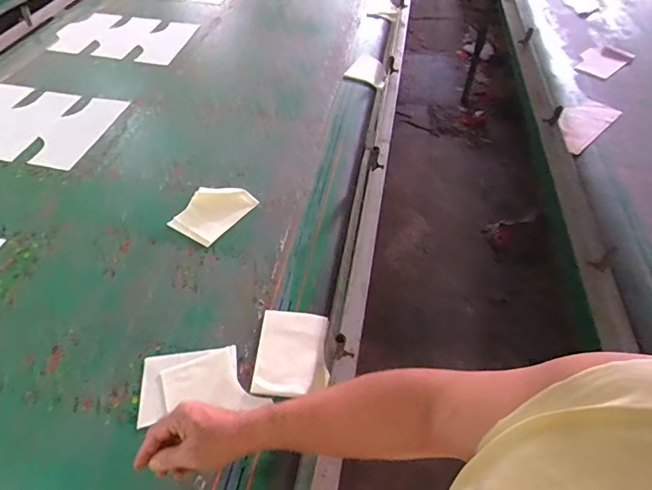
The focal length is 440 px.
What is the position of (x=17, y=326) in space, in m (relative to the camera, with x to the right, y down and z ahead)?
(-0.533, 0.141, 0.761)

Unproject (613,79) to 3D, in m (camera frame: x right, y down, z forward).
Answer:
(0.945, -0.543, 1.448)

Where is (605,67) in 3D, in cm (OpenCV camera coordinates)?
(91.1, -58.0, 143.9)

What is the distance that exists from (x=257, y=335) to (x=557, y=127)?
95.8 centimetres

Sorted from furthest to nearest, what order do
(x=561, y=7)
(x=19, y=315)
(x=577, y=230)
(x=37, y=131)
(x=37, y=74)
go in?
(x=561, y=7) → (x=37, y=74) → (x=37, y=131) → (x=577, y=230) → (x=19, y=315)

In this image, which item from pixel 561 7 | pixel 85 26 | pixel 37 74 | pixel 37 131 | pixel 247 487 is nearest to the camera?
pixel 247 487

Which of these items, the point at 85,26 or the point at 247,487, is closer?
the point at 247,487

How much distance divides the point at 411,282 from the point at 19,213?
4.841 ft

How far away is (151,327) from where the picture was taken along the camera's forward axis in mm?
775

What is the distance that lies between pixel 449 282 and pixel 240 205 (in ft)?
4.18

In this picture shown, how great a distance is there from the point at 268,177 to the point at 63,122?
0.58m

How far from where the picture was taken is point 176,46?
4.676ft

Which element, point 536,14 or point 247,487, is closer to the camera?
point 247,487

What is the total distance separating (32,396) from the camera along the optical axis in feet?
2.25

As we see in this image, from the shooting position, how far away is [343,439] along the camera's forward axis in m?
0.53

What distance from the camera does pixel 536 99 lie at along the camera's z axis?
1289 millimetres

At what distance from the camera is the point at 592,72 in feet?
4.75

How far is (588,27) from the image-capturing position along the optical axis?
161.6 cm

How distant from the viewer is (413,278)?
77.58 inches

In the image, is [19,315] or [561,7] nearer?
[19,315]

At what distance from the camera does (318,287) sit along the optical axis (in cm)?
85.4

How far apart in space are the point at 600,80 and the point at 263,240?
1.25 m

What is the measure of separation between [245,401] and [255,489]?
4.91 inches
